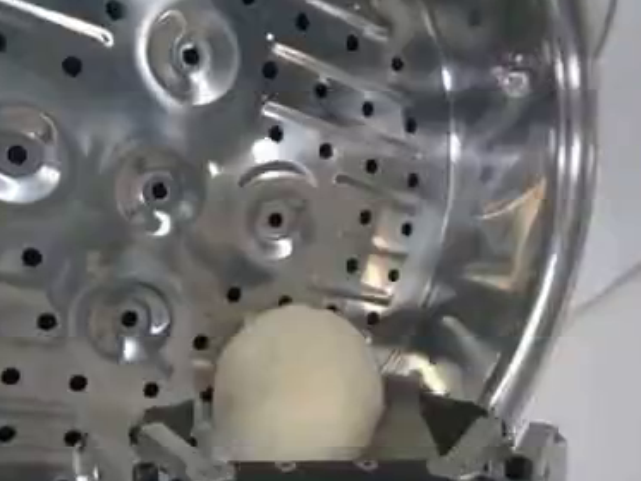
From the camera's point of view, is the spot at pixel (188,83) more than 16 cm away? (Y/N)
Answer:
Y.
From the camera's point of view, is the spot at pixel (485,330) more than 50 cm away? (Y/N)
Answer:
N.
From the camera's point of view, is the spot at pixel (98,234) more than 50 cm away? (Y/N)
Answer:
N.
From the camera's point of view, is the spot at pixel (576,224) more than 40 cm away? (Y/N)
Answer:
N.
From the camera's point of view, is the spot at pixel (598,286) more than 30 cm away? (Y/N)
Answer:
Y.
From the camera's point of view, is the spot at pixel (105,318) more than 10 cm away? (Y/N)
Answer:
Y.
